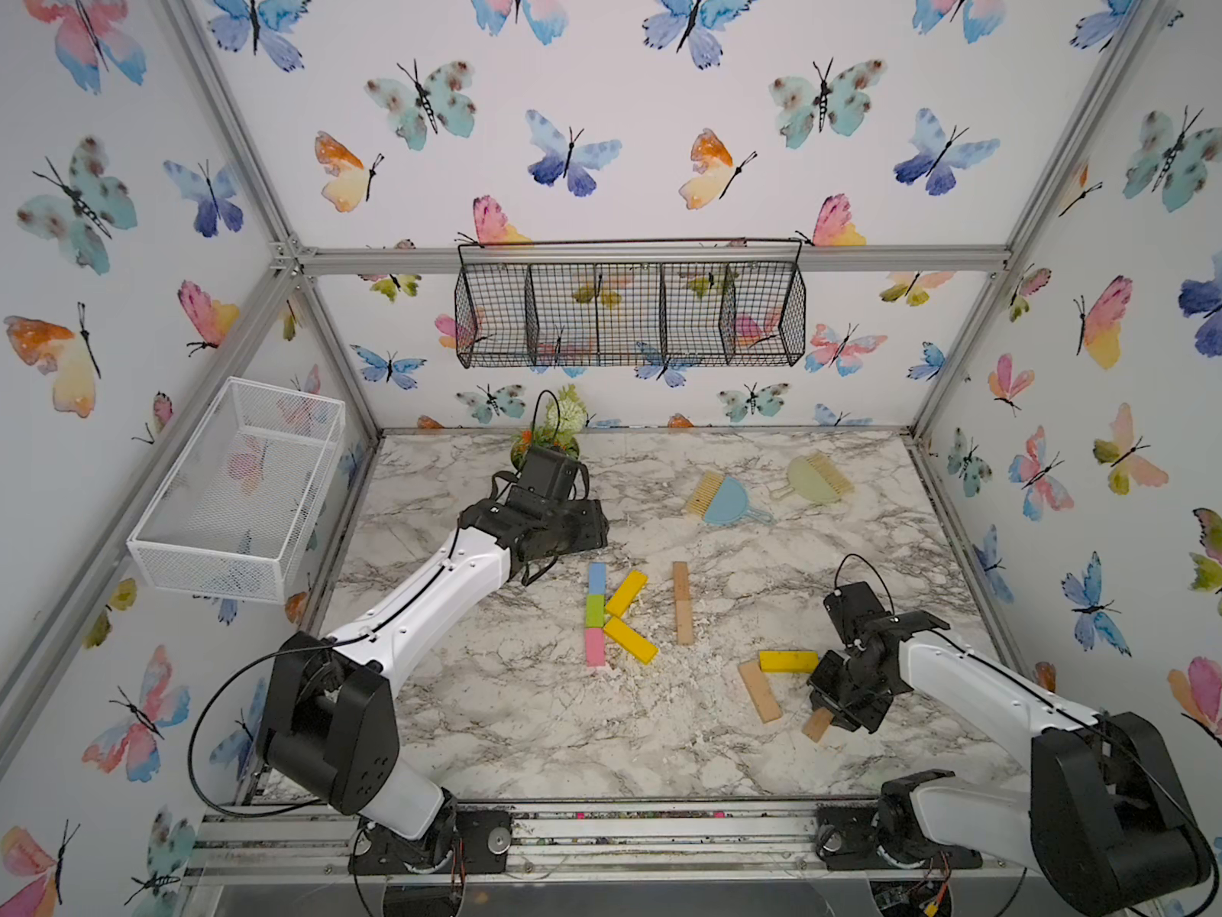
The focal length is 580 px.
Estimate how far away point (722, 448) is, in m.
1.217
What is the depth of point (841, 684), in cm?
76.0
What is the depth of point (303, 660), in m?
0.439
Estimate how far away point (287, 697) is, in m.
0.440
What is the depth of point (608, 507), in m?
1.109
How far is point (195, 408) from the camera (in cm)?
71.1
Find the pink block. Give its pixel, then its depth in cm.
(594, 640), 93.1 cm
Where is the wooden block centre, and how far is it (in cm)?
(764, 701), 86.7 cm
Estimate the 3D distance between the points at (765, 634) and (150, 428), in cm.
90.5
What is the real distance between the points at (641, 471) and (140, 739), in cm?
84.8
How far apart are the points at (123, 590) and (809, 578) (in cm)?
97.4
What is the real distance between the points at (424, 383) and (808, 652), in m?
0.887
